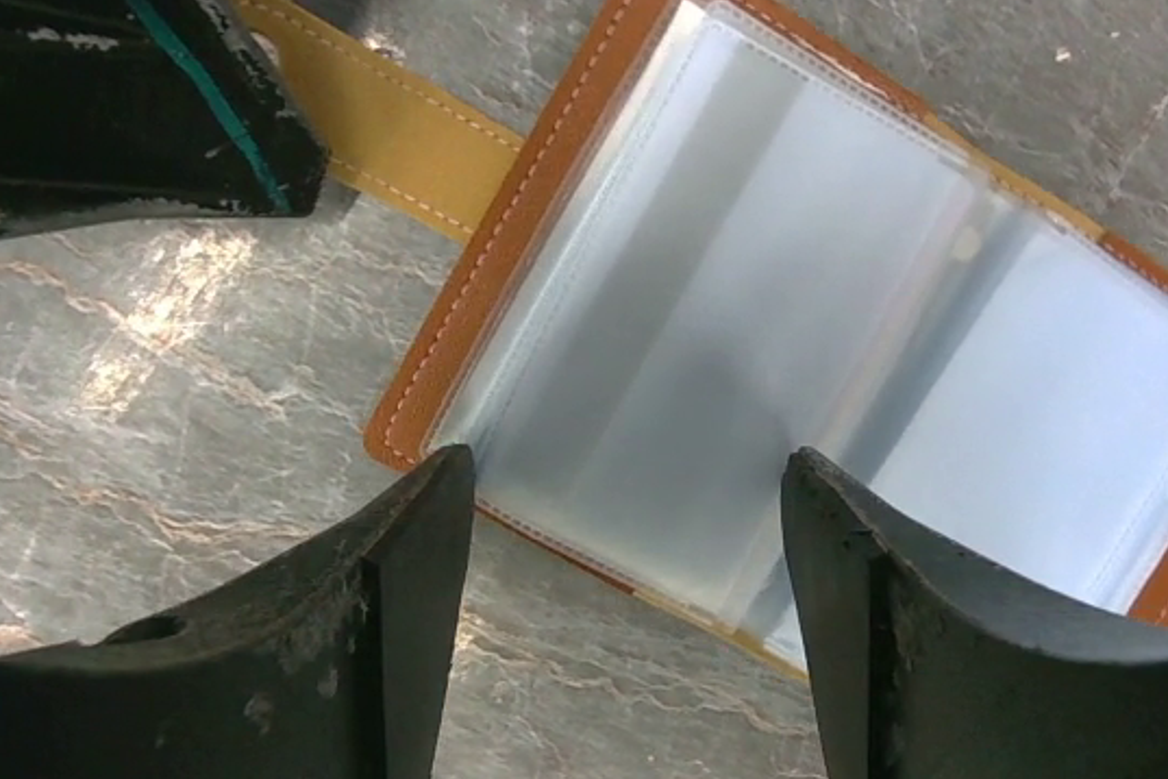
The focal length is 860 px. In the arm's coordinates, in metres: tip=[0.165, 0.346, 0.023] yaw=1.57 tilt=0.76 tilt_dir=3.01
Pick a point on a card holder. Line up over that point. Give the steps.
Card holder: pixel (740, 257)
Where the gripper would land: (621, 460)
Error right in the picture ≈ 0.021 m
Error up in the picture ≈ 0.036 m
Picture right, in the arm's axes = (cos(yaw), sin(yaw)) = (cos(1.57), sin(1.57)) = (0.001, 1.000)
Picture up, in the arm's axes = (-sin(yaw), cos(yaw)) = (-1.000, 0.001)
Move = error right · picture right + error up · picture up = 0.021 · (0.001, 1.000) + 0.036 · (-1.000, 0.001) = (-0.036, 0.021) m
Target = tip + move = (0.165, 0.346) + (-0.036, 0.021) = (0.129, 0.367) m
Distance to move = √((-0.036)² + 0.021²) = 0.042 m
Lined up before the move (within 0.02 m)? 0.042 ≥ 0.02, so no
